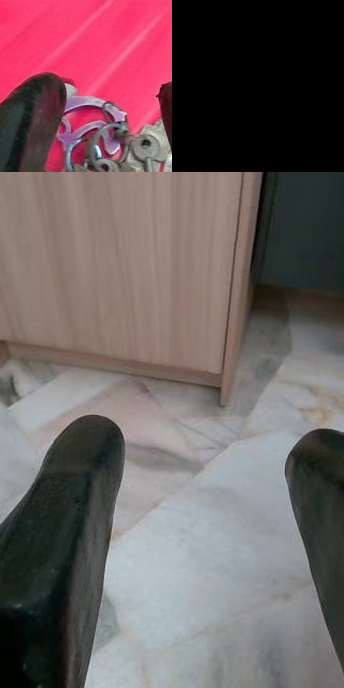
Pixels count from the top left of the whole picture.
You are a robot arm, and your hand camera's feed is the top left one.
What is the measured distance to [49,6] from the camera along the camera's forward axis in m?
0.27

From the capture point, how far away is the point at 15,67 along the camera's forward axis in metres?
0.24

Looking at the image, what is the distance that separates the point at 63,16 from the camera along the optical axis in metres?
0.27

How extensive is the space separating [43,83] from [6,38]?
19.1 cm

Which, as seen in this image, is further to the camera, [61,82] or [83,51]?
[83,51]

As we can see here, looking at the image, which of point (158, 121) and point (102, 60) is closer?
point (158, 121)

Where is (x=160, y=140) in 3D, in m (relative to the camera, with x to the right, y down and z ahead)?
(0.047, 0.035, 0.166)

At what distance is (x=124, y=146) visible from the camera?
0.556 feet

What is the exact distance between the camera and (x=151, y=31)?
0.24 meters

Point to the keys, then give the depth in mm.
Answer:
(112, 168), 158 mm

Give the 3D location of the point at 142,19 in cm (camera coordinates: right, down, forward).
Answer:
(5.3, -6.2, 25.4)

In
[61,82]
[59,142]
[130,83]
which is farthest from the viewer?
[130,83]

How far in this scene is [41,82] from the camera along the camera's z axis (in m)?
0.08

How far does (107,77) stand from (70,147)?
73 millimetres

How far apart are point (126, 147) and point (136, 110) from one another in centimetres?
4.2

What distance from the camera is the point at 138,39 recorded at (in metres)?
0.24

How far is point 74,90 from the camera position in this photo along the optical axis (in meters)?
0.21

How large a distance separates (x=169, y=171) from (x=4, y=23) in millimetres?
203
